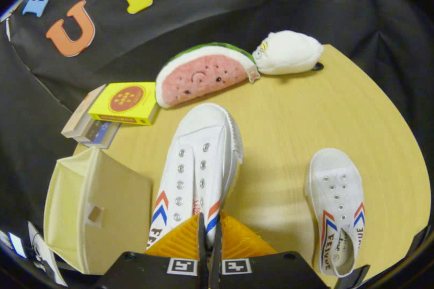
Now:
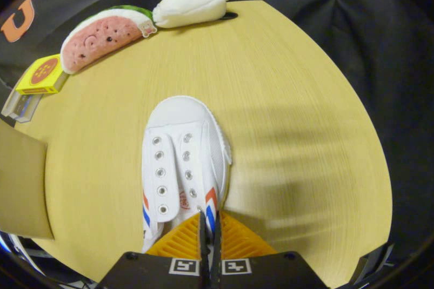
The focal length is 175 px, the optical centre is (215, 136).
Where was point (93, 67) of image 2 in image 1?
[197, 104]
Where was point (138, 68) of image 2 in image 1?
[263, 114]
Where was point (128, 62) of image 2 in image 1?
[246, 106]
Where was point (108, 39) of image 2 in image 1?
[217, 79]
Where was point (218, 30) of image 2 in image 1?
[315, 82]
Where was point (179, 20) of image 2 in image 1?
[284, 69]
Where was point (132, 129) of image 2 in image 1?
[285, 169]
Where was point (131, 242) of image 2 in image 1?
hidden
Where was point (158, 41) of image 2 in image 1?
[263, 87]
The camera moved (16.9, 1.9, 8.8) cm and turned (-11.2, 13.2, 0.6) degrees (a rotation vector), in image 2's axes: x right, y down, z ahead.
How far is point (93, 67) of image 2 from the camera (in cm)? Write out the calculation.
Same point in image 1: (197, 104)
Lens distortion: too large to triangulate
Depth by eye ≈ 34.8 cm
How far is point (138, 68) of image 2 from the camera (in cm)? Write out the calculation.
Same point in image 1: (263, 114)
Lens distortion: too large to triangulate
Depth by eye ≈ 28.9 cm
